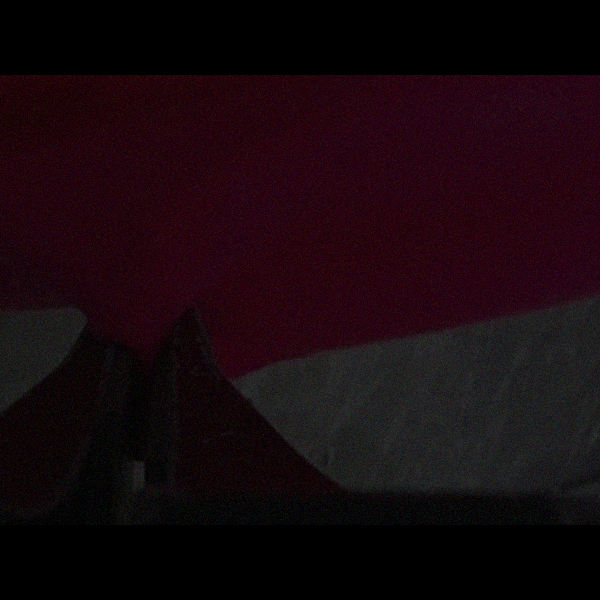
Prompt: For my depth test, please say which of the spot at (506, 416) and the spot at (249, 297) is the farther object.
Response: spot at (506, 416)

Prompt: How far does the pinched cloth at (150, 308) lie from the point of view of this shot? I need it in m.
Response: 0.131

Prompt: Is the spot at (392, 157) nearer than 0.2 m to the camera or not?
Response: yes

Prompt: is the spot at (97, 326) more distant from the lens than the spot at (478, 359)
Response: no

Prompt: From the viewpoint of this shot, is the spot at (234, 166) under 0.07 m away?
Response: no

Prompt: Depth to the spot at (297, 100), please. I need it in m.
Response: 0.158

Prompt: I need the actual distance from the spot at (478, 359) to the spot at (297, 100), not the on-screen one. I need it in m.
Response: 0.395

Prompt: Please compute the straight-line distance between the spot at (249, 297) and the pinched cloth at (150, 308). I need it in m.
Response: 0.034

